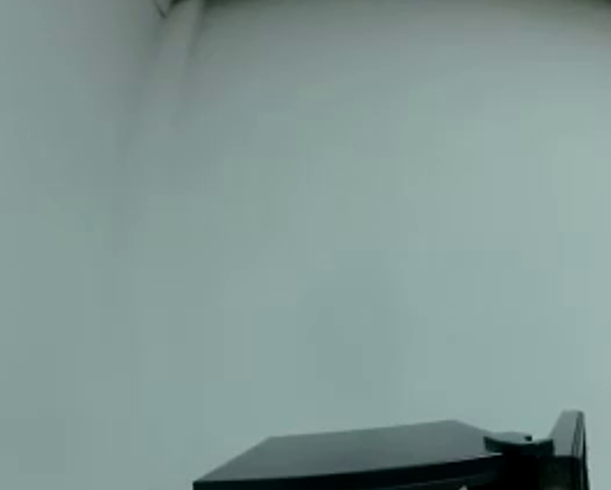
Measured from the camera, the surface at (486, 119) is 102.3 cm away.
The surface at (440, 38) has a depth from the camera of 118.6 cm.
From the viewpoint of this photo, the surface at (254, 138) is 114.7 cm away.
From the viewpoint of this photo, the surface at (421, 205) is 95.6 cm away.
